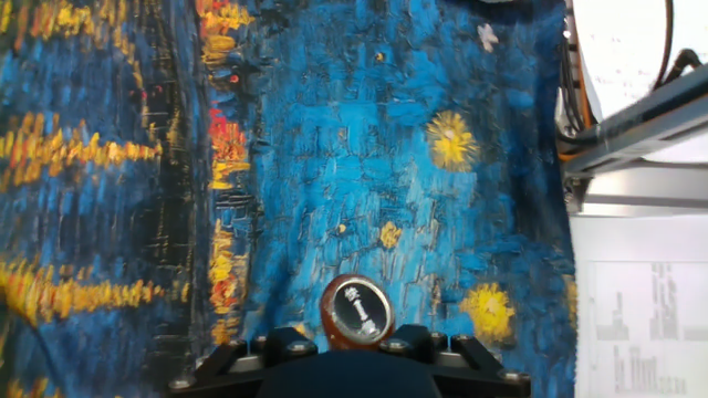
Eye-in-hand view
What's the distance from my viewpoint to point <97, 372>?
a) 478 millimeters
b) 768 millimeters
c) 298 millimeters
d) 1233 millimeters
a
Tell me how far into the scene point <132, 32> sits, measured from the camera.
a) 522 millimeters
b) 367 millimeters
a
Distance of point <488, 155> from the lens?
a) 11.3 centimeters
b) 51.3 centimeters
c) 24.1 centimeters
b
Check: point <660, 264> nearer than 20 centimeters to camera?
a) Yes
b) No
b
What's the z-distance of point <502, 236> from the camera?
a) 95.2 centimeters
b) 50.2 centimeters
b
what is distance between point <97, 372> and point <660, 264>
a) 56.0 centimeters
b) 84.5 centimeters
a
